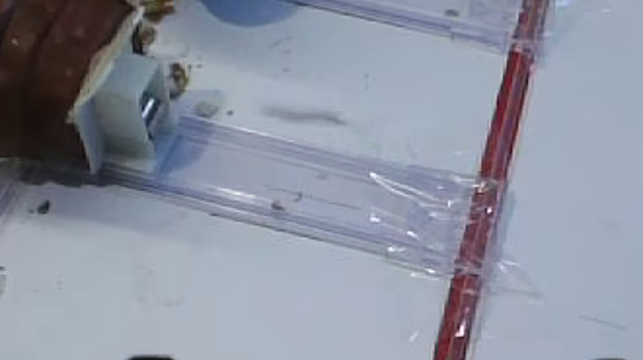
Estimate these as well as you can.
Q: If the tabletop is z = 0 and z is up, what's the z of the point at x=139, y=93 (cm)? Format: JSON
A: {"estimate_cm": 4.4}
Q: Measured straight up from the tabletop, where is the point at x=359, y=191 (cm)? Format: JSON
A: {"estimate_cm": 0.0}
